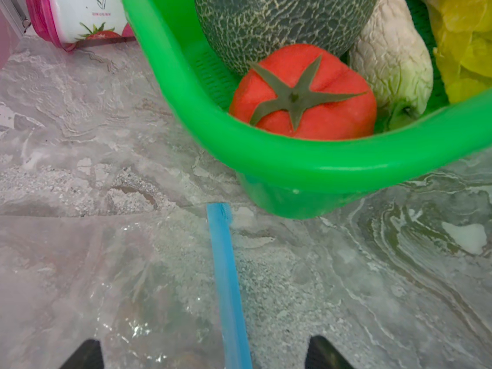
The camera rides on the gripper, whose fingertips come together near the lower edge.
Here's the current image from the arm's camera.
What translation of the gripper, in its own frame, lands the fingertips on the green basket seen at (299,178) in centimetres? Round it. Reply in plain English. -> 3 cm to the right, 5 cm up and 2 cm forward to reach the green basket seen at (299,178).
